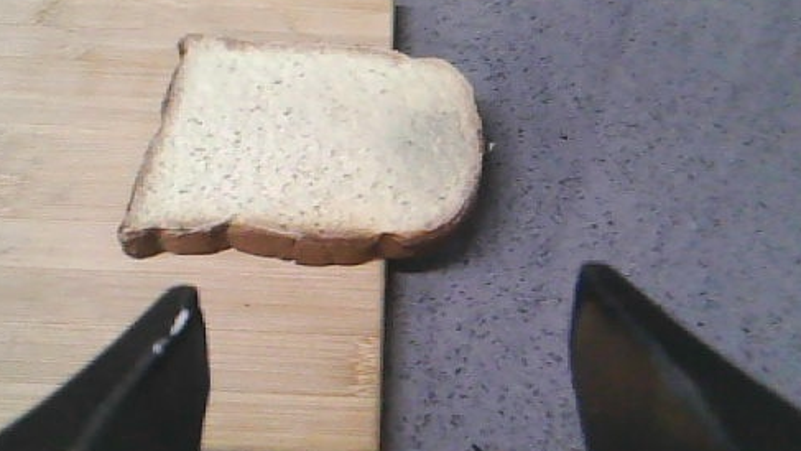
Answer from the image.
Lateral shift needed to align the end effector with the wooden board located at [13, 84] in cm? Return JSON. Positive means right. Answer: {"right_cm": -17.4}
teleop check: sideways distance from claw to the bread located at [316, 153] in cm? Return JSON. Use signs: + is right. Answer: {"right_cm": -3.1}
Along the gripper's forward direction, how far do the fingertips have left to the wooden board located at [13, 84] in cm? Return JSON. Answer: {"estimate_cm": 25.8}
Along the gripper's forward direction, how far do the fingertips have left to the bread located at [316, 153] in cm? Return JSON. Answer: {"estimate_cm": 20.8}
